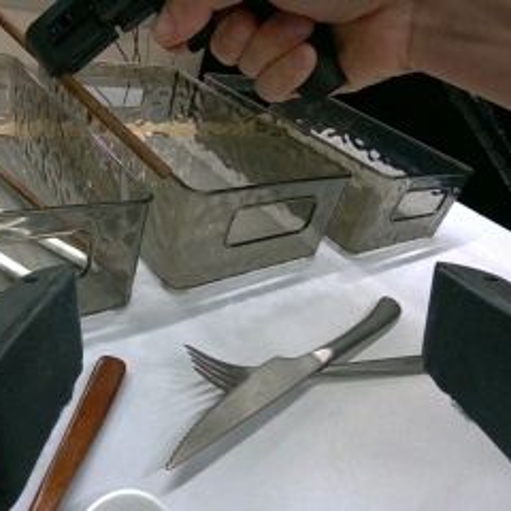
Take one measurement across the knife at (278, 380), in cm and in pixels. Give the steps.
True size ≈ 1.8 cm
Endpoints: (268, 363), (286, 392)
Apparent size = √((286 - 268)² + (392 - 363)²) = 34 px
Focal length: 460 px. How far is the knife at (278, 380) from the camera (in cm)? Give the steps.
Distance from the camera = focal length · true size / apparent size = 460 · 1.8 / 34 = 24.4 cm
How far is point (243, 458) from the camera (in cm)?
21.9
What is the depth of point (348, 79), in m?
0.20
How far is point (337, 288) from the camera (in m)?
0.36
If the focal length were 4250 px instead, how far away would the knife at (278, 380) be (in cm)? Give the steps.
Distance from the camera = focal length · true size / apparent size = 4250 · 1.8 / 34 = 225.0 cm
